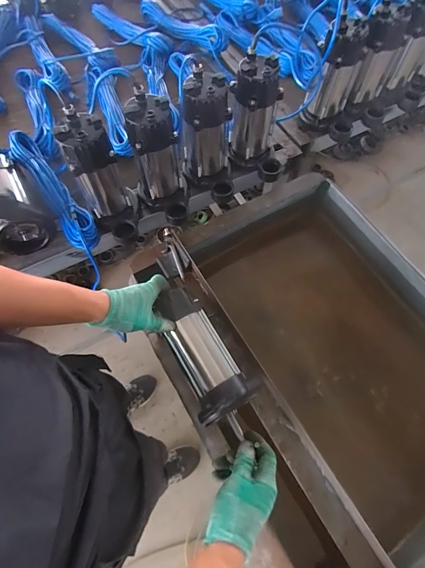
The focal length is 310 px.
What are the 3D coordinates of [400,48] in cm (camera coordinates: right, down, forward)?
(44.8, -56.1, 74.7)

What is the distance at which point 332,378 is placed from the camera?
2.572 ft

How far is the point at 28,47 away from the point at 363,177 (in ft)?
5.321

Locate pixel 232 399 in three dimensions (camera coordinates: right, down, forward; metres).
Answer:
(0.027, 0.157, 0.425)

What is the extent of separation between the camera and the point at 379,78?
31.95 inches

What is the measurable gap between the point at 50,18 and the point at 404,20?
99.9 centimetres

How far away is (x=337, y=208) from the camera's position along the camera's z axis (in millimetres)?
798

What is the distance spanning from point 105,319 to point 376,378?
2.175 ft

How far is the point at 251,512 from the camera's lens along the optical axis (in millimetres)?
388

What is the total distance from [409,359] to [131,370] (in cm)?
104.8

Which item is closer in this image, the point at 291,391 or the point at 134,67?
the point at 291,391

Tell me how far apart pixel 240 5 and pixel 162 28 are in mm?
257

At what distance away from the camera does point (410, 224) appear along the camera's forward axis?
5.245 ft

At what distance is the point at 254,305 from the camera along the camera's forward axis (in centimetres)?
86.4

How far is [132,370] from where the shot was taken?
136.4 centimetres

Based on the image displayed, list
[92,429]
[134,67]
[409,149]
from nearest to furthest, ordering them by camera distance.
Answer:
[92,429] < [134,67] < [409,149]

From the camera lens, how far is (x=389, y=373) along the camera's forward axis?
0.761 m

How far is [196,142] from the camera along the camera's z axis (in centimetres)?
65.9

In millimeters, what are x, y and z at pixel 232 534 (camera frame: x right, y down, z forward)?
(23, 297, 371)

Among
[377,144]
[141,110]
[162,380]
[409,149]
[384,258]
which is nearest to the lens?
[141,110]

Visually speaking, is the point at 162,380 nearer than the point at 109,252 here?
Yes

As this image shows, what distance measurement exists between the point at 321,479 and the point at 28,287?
543 mm

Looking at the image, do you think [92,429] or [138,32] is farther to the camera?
[138,32]
